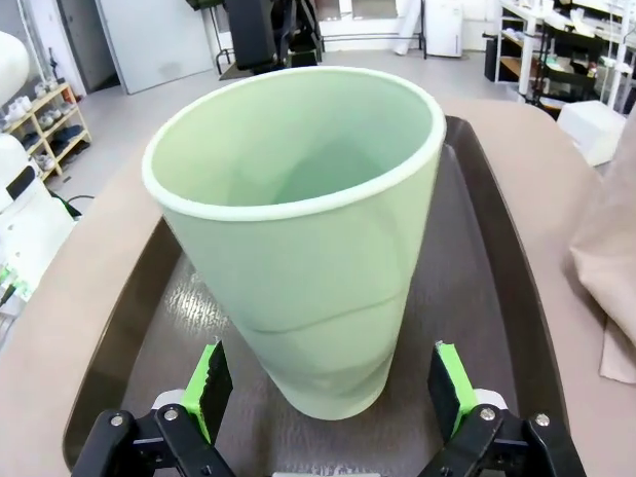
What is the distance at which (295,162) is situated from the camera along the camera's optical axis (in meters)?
0.14

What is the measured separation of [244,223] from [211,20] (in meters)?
3.84

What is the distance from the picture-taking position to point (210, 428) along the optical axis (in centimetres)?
10.1

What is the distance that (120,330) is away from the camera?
0.23 meters

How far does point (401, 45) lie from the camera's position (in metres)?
3.09

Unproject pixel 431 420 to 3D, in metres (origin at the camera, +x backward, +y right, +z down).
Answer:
(-0.174, 0.059, 0.096)

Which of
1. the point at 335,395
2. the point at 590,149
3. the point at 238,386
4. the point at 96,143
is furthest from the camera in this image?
the point at 96,143

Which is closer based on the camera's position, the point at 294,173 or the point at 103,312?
the point at 294,173

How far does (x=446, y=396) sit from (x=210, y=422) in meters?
0.07

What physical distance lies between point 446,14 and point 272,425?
3491 mm

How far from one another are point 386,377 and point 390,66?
320.1cm

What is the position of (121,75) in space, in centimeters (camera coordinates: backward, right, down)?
(-344.8, -216.5, -180.1)

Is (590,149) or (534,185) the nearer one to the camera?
(534,185)

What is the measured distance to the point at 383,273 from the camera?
9.4 cm

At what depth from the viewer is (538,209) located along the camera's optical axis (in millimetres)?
284

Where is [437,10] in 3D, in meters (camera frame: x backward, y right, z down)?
(-2.737, 1.035, -2.006)

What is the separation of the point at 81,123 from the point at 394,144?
3413 millimetres

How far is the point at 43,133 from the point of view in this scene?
2.22m

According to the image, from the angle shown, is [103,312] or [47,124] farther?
[47,124]

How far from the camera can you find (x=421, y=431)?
0.17m

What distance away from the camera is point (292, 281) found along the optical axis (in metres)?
0.09

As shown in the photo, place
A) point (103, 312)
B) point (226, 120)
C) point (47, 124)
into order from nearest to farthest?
point (226, 120)
point (103, 312)
point (47, 124)

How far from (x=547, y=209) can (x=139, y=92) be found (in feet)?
13.77
